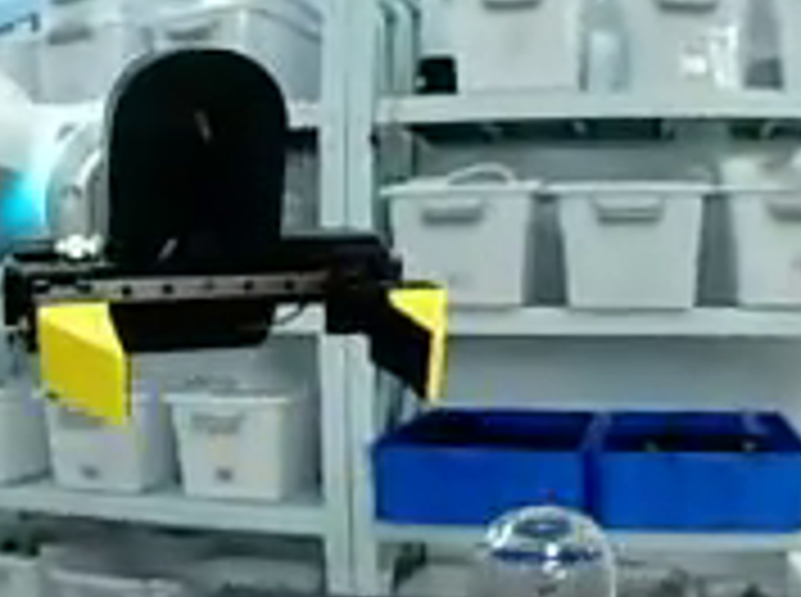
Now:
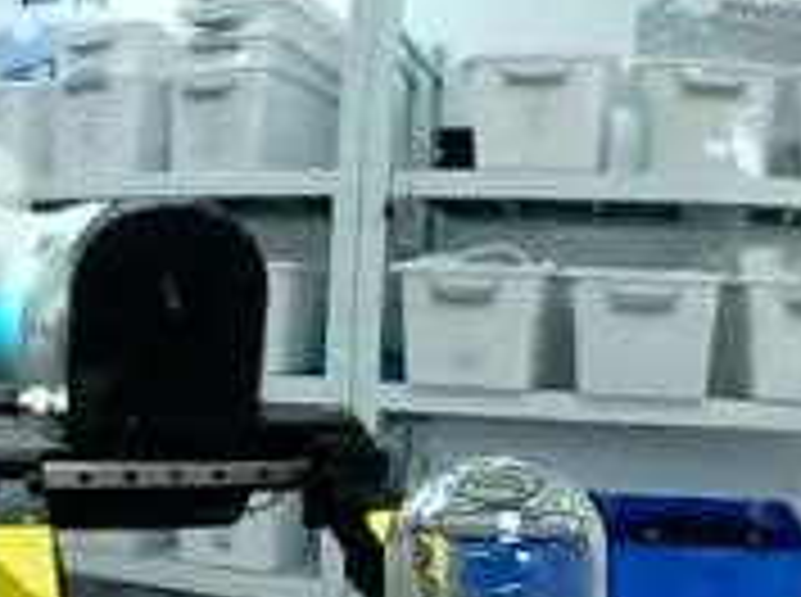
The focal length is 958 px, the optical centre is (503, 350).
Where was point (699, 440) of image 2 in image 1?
[690, 350]
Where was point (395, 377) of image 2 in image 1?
hidden
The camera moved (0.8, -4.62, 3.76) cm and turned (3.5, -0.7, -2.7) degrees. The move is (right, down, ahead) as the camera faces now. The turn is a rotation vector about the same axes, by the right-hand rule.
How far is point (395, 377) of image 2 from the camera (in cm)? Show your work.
Same point in image 1: hidden, so can't triangulate
Estimated depth: about 189.8 cm
